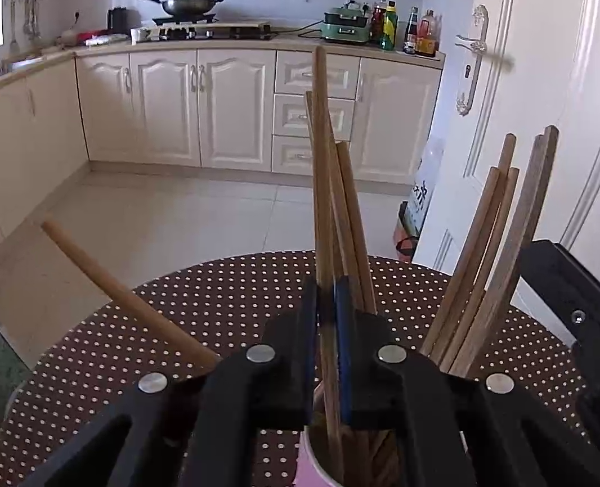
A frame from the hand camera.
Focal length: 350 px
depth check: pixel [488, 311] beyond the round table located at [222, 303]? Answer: No.
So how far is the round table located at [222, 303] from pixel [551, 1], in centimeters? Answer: It comes to 62 cm.
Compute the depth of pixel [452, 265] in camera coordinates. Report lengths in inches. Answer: Roughly 29 in.
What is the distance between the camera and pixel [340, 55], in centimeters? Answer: 140 cm or so.
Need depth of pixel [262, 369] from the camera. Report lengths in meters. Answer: Maybe 0.08 m.
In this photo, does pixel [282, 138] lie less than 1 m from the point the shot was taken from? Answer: No.
